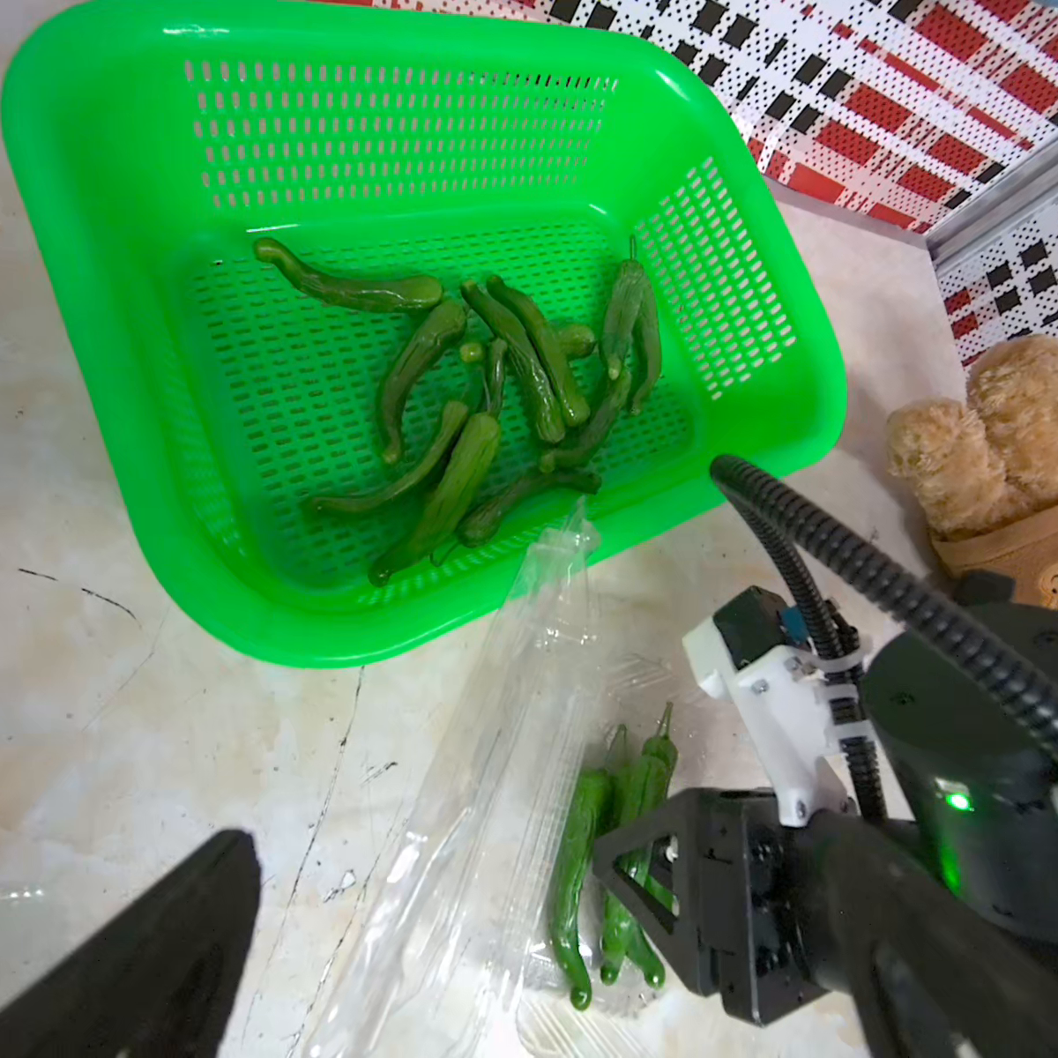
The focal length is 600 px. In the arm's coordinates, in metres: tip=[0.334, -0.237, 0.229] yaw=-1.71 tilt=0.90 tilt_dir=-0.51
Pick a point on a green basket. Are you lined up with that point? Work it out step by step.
Green basket: at (451, 148)
Going straight down, the gripper lands at: (346, 790)
Error right in the picture ≈ 0.017 m
Error up in the picture ≈ 0.333 m
Picture right, in the arm's axes = (cos(yaw), sin(yaw)) = (cos(-1.71), sin(-1.71)) = (-0.139, -0.990)
Picture up, in the arm's axes = (-sin(yaw), cos(yaw)) = (0.990, -0.139)
Move = error right * picture right + error up * picture up = 0.017 * (-0.139, -0.990) + 0.333 * (0.990, -0.139) = (0.327, -0.063) m
New position = tip + move = (0.334, -0.237) + (0.327, -0.063) = (0.661, -0.300) m
Length of the move = sqrt(0.327^2 + (-0.063)^2) = 0.333 m
Lined up (within 0.02 m)? 0.333 >= 0.02, so no
